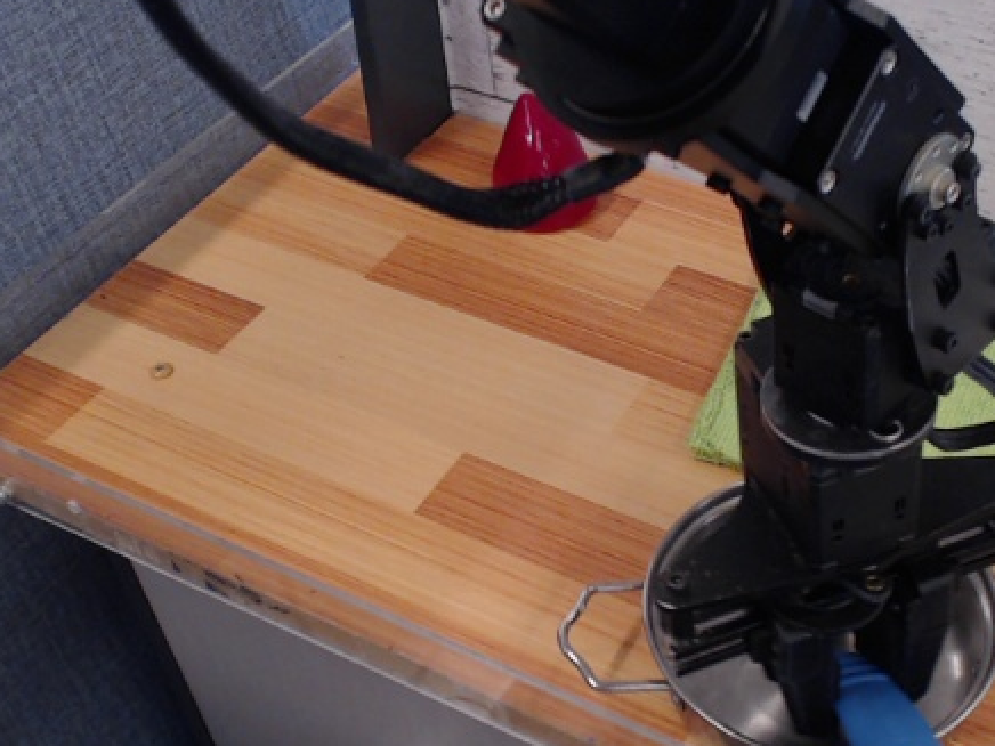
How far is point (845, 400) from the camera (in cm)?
30.0
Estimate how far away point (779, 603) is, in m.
0.344
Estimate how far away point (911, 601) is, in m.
0.351
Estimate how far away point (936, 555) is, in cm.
35.4
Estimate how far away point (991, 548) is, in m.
0.364
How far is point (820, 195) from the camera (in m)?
0.237
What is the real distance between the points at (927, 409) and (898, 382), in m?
0.014
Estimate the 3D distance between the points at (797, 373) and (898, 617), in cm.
9.1
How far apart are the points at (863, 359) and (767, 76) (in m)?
0.101
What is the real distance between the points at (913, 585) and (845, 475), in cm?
5.3
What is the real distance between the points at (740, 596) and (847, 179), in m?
0.126
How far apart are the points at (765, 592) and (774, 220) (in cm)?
9.2
